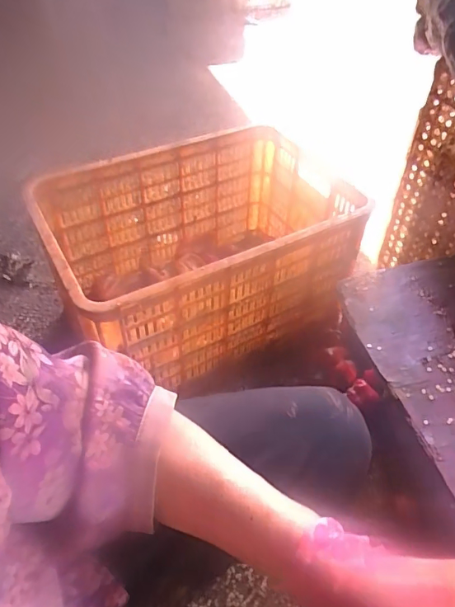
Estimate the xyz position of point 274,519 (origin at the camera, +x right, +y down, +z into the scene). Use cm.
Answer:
(2.9, 13.2, 28.8)

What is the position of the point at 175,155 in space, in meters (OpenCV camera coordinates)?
(-0.101, -0.286, 0.912)

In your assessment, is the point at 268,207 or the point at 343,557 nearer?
the point at 343,557

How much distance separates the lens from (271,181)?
104.0 cm

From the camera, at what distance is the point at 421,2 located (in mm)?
564

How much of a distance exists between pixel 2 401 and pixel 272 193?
87.5cm

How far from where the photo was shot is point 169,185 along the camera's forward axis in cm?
95.4

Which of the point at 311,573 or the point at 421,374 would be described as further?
the point at 421,374

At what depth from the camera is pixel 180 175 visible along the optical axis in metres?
0.949

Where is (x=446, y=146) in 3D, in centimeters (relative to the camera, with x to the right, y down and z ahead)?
(38.3, -27.5, 82.6)

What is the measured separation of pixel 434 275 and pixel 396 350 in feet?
0.435

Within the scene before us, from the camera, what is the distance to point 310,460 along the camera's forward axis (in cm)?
39.2

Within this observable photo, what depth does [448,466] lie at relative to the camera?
423mm

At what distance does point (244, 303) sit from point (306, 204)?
33.4cm

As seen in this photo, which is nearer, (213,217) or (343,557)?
(343,557)

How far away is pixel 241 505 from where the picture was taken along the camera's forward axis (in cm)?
29.7

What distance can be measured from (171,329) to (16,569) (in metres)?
0.448

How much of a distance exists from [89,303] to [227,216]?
1.778ft

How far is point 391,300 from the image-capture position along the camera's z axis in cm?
55.5

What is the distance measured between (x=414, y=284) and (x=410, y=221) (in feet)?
1.381

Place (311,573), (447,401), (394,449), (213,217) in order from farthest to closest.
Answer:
(213,217) > (394,449) > (447,401) > (311,573)

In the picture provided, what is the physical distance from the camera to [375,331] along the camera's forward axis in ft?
1.719

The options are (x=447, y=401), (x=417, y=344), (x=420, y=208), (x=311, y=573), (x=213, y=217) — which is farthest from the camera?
(x=213, y=217)
